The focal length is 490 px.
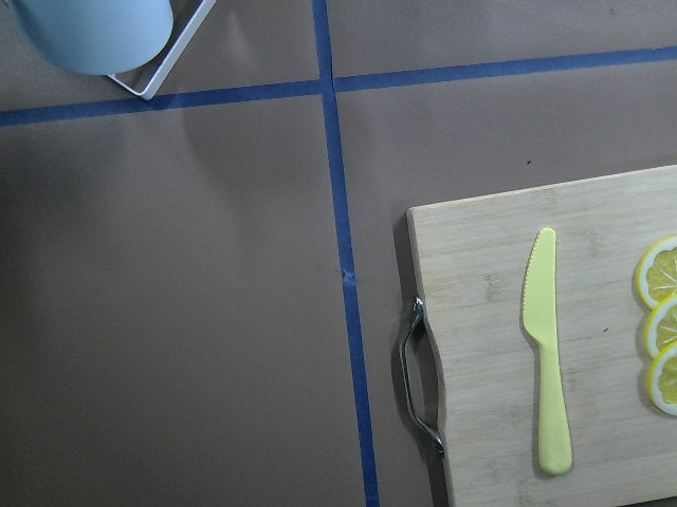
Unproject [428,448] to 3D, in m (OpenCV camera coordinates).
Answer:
(0.066, 0.141, 0.360)

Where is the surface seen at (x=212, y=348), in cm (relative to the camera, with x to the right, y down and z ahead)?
(-9.0, 6.5, 34.8)

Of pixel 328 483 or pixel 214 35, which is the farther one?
pixel 328 483

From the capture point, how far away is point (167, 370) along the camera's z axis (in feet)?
1.139

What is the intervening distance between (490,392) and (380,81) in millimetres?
232

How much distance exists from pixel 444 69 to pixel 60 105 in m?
0.265

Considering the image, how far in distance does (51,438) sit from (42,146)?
204mm

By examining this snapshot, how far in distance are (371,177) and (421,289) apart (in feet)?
0.283

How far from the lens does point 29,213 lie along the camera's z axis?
1.100 feet

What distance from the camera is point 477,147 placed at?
34.9 centimetres

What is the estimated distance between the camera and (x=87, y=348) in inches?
13.50

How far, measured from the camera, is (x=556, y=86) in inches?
13.75

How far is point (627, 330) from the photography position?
0.348 meters

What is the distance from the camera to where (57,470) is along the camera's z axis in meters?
0.346

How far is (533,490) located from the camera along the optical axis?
353 mm

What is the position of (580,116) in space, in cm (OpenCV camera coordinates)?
(17.2, -10.0, 35.1)

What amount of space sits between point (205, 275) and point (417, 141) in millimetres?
176

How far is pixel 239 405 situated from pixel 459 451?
16.0cm

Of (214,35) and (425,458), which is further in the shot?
(425,458)

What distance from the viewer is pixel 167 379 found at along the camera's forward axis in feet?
1.140
